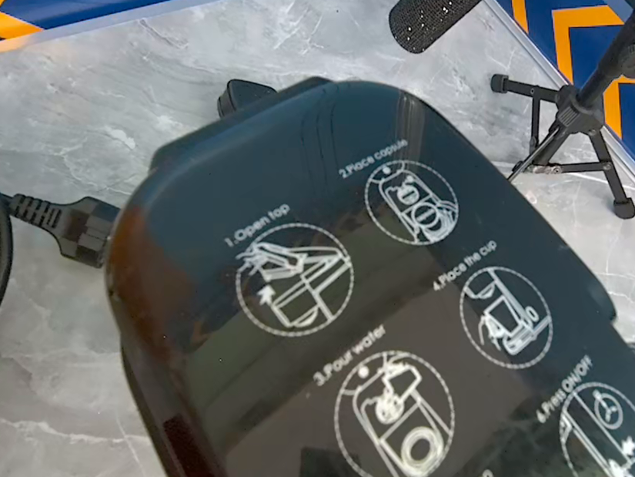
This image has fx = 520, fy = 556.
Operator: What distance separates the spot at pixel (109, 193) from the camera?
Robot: Approximately 39 cm.
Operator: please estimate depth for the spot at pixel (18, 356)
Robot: Approximately 33 cm.
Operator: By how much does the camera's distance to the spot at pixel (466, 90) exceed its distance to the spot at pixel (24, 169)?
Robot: Approximately 9 cm.
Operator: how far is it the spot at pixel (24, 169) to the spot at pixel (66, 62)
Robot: Approximately 9 cm.
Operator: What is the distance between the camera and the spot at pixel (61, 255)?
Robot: Approximately 34 cm.
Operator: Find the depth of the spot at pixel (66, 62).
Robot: Approximately 43 cm.
